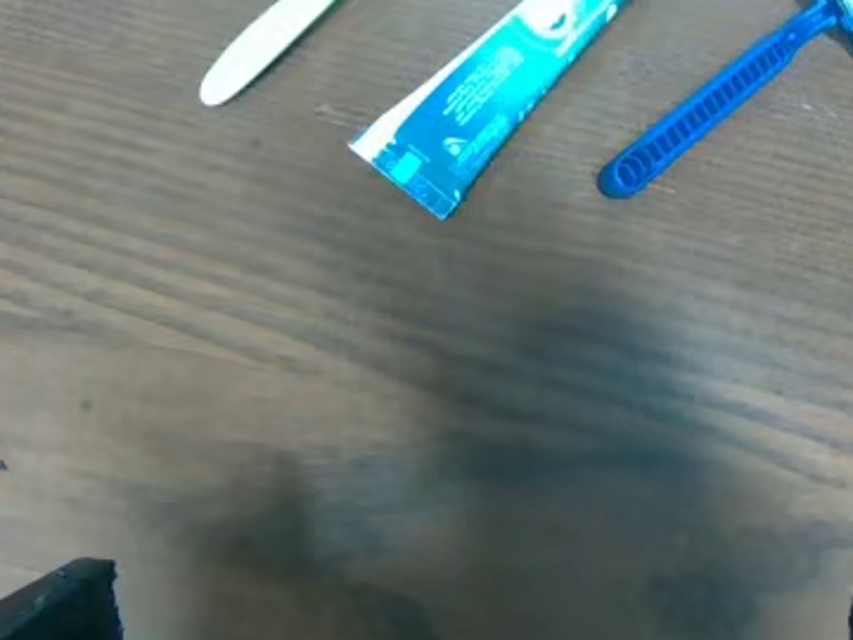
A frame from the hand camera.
Input: Turn this picture through a half turn: is the blue razor at pixel x=837, y=10 then on the left or right of it?
Output: Left.
Input: Turning the image 90 degrees clockwise, in which half would the blue razor at pixel x=837, y=10 land, top or bottom?
Output: Bottom.
